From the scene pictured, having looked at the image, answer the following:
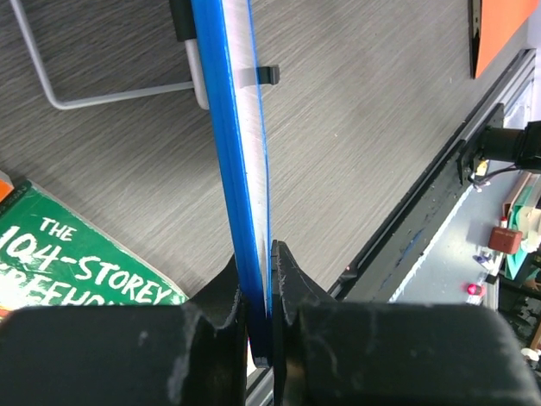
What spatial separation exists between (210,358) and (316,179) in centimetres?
33.6

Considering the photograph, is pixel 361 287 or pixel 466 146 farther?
pixel 466 146

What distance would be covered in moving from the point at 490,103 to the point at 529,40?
0.235 metres

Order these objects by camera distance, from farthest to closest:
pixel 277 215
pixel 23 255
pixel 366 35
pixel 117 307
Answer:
pixel 366 35 → pixel 277 215 → pixel 23 255 → pixel 117 307

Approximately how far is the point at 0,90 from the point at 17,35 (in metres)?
0.031

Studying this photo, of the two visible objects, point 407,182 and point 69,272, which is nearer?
point 69,272

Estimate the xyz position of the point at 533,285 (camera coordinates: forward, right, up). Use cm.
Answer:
(326.4, 256.5, -80.8)

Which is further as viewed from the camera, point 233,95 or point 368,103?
point 368,103

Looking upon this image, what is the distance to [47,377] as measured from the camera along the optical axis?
0.030 m

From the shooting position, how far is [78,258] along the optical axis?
0.206 m

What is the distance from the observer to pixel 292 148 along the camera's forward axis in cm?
33.7

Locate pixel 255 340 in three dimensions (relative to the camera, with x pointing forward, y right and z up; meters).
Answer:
(0.098, -0.004, -0.040)

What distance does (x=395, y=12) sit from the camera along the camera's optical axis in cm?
39.6

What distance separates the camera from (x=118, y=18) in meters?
0.211

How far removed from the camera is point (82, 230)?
0.668 ft

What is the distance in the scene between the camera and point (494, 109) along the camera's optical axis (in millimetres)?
672

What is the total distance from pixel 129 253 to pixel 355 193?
28.8 centimetres

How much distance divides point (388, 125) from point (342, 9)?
163 mm

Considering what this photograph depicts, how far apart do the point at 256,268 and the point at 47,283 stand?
17.0 cm

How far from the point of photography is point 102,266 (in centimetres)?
21.6

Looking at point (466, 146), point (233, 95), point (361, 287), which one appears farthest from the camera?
point (466, 146)

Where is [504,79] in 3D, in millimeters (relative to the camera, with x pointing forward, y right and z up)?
(695, 484, 255)

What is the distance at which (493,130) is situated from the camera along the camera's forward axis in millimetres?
643
